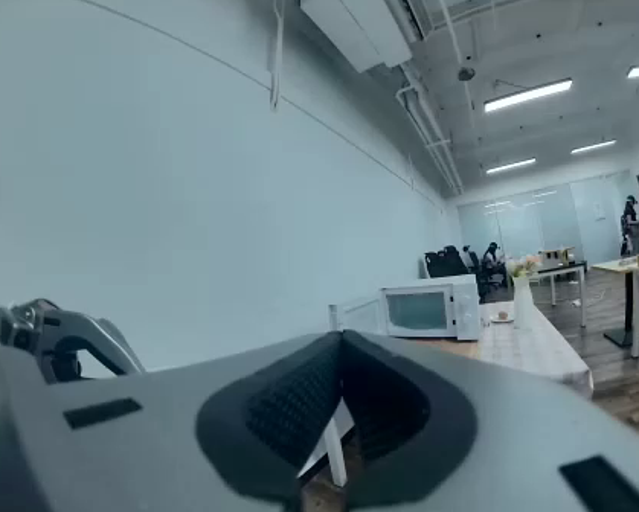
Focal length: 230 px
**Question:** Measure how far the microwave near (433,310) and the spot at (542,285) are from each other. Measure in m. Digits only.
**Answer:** 4.93

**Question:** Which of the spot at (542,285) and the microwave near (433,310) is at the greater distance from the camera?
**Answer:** spot at (542,285)

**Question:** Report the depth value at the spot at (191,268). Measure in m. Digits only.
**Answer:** 0.77

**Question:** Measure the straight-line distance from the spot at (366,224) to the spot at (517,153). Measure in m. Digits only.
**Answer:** 5.30

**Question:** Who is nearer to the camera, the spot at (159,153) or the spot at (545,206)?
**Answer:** spot at (159,153)

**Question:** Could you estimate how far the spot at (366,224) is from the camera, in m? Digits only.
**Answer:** 1.85

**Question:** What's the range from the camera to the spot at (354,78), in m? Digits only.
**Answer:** 2.01

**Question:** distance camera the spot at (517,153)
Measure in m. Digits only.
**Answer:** 4.00

